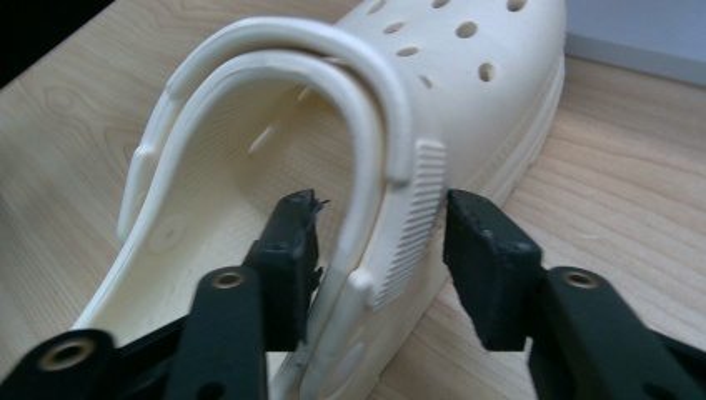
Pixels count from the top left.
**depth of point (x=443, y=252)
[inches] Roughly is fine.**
Roughly 4 inches from the viewpoint.

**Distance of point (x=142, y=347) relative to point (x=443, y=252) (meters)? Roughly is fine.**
It's about 0.07 meters.

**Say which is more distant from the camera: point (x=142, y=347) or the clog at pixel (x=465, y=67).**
the clog at pixel (x=465, y=67)

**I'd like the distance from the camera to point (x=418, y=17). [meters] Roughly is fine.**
About 0.13 meters.

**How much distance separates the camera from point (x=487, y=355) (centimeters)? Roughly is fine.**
The camera is 13 centimeters from point (x=487, y=355).

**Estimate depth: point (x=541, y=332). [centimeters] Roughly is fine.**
Point (x=541, y=332) sits about 7 centimeters away.

